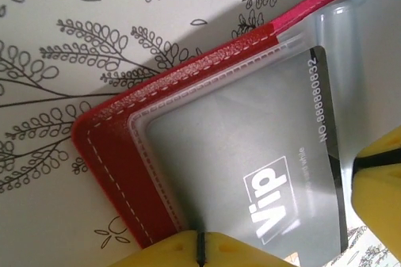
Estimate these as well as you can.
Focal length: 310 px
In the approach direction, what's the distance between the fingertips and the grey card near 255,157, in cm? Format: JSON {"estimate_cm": 1.2}
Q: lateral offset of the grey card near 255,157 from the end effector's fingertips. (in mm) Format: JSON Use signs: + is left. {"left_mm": -17}
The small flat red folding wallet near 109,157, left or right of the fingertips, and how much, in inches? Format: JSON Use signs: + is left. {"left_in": 0.9}
